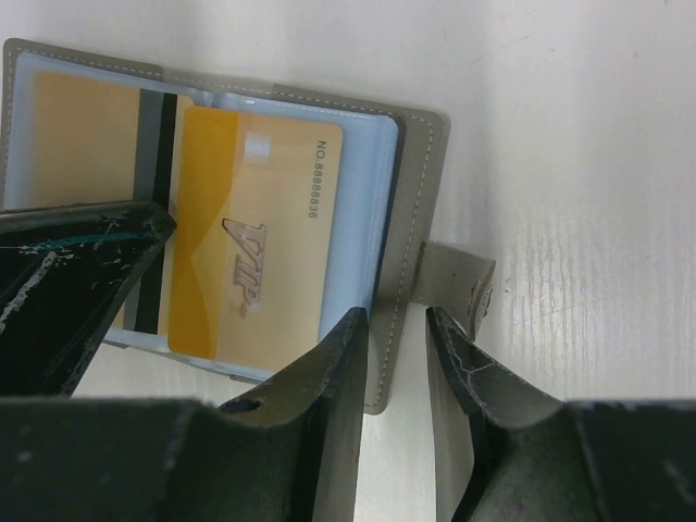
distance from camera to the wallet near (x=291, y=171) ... 0.150 m
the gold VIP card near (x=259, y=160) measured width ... 0.053 m
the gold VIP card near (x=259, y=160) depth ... 0.151 m
